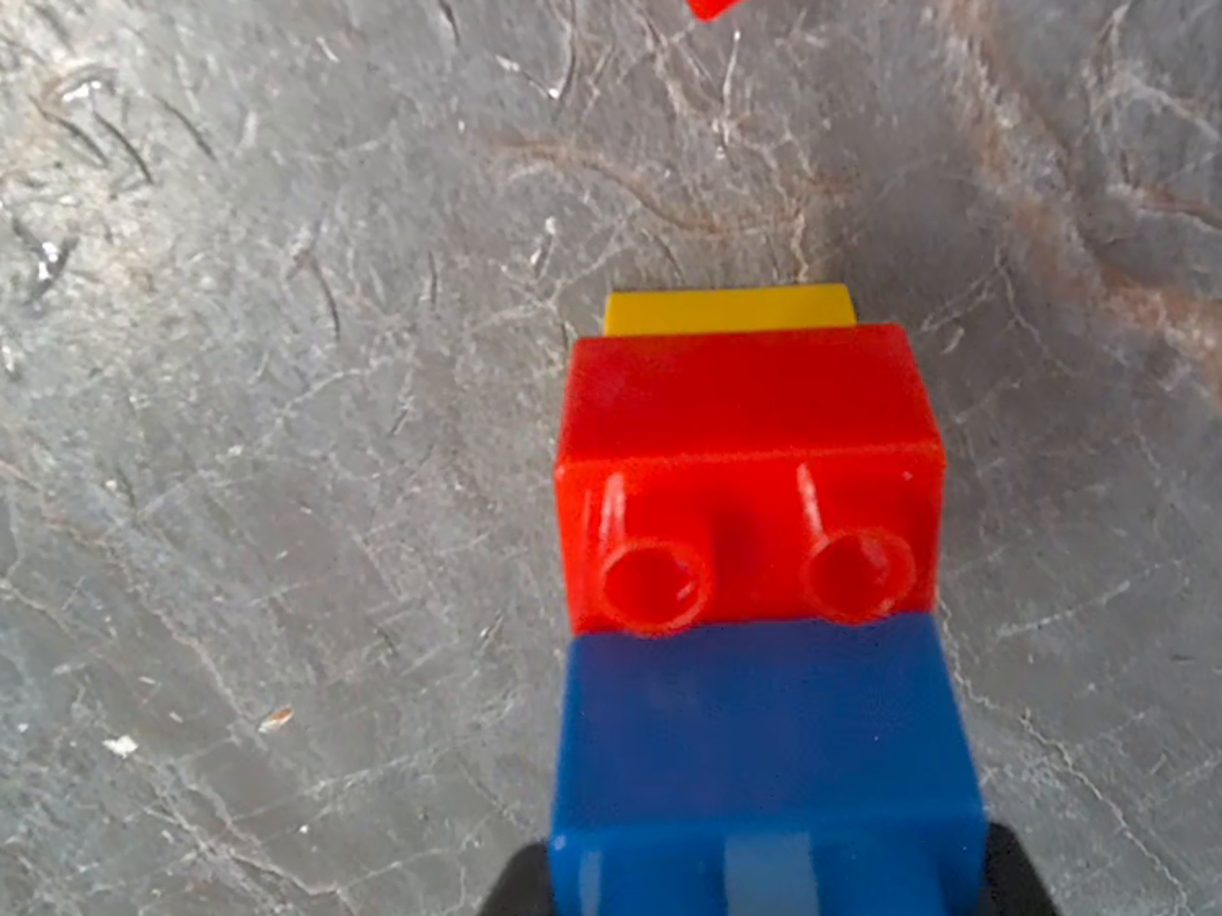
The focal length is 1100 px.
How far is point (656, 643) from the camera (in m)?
0.095
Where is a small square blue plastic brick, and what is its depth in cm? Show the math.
Pixel: (766, 784)
Endpoints: (556, 897), (982, 864)
Size in pixels = √((982 - 556)² + (897 - 864)²) = 427 px
Real size ≈ 3.2 cm
Depth = focal length · real size / size in pixels = 1100 · 3.2 / 427 = 8.2 cm
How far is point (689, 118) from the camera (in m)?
0.135
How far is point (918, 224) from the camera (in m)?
0.143
